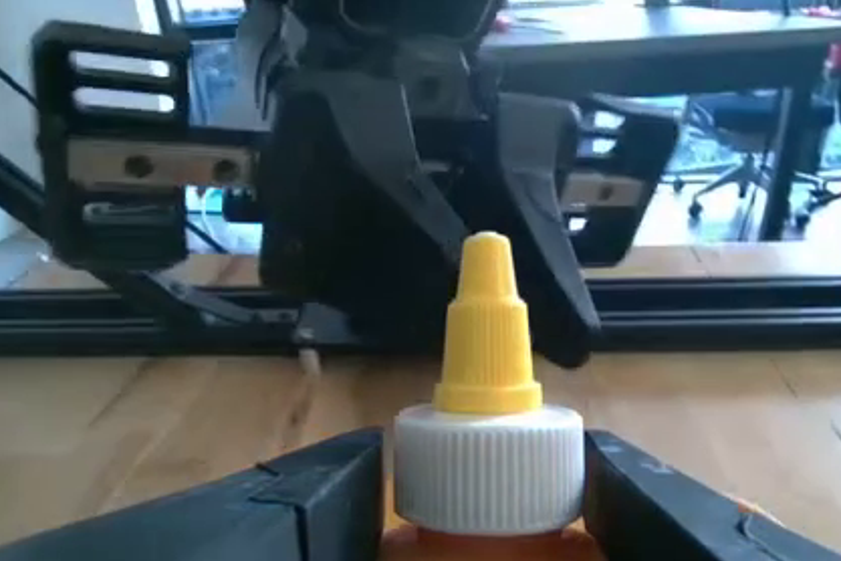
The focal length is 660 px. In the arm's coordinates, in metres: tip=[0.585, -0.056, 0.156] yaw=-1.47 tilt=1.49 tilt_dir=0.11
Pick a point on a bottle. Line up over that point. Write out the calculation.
Bottle: at (487, 455)
Where the gripper would land: (490, 455)
Error right in the picture ≈ -0.002 m
Error up in the picture ≈ -0.020 m
Picture right, in the arm's axes = (cos(yaw), sin(yaw)) = (cos(-1.47), sin(-1.47)) = (0.101, -0.995)
Picture up, in the arm's axes = (-sin(yaw), cos(yaw)) = (0.995, 0.101)
Move = error right × picture right + error up × picture up = -0.002 × (0.101, -0.995) + (-0.020) × (0.995, 0.101) = (-0.020, 0.000) m
Target = tip + move = (0.585, -0.056) + (-0.020, 0.000) = (0.565, -0.056) m
Distance to move = √((-0.020)² + 0.000²) = 0.02000 m
Lined up already (within 0.02 m)? 0.02000 ≥ 0.02, so no
